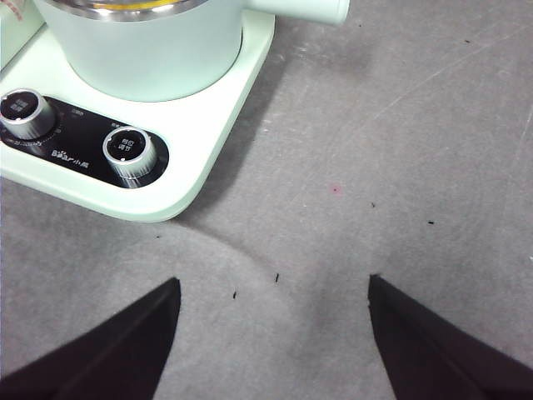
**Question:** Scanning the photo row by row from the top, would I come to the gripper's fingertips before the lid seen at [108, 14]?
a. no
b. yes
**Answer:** a

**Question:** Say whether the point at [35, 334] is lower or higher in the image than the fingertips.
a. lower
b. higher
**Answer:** a

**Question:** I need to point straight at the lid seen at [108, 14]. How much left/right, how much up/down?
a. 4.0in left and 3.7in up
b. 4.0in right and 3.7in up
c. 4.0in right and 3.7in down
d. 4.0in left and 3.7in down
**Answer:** a

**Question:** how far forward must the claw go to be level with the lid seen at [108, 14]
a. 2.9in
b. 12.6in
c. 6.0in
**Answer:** c

